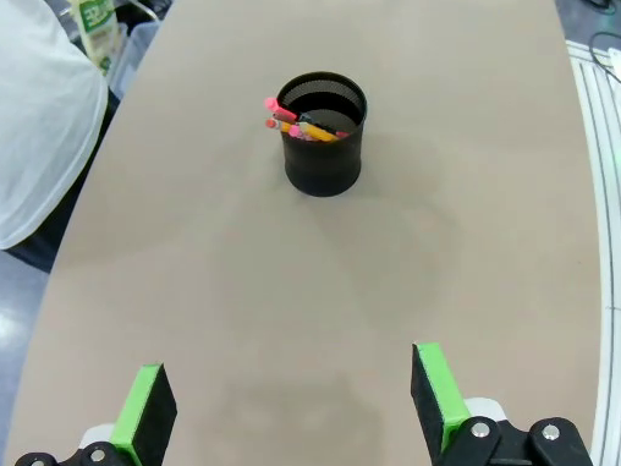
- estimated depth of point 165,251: 45 cm
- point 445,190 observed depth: 46 cm
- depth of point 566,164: 47 cm
